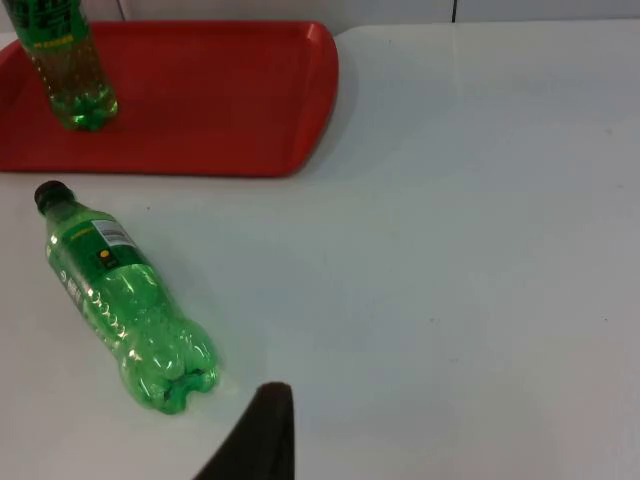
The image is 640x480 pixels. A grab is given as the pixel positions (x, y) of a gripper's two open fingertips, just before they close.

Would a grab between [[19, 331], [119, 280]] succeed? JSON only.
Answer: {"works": false, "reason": "finger_hits_object"}

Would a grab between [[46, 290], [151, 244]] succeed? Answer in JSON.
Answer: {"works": true}

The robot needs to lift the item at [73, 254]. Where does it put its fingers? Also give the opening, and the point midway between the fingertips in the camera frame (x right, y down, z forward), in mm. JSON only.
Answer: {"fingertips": [[57, 305], [154, 251]], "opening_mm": 81, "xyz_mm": [-162, 15, 469]}

